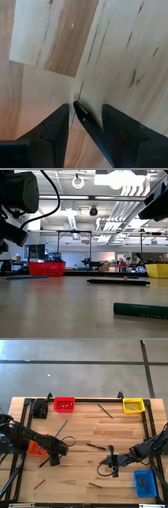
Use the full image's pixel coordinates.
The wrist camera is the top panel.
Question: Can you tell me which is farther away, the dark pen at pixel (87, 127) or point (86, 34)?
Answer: dark pen at pixel (87, 127)

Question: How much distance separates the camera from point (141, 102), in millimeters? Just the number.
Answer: 109

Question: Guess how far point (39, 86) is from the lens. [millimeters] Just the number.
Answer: 101

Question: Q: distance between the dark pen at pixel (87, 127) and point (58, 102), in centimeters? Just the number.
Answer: 2.9

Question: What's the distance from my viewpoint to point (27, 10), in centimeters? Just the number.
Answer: 8.3

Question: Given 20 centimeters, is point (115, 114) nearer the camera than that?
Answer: yes

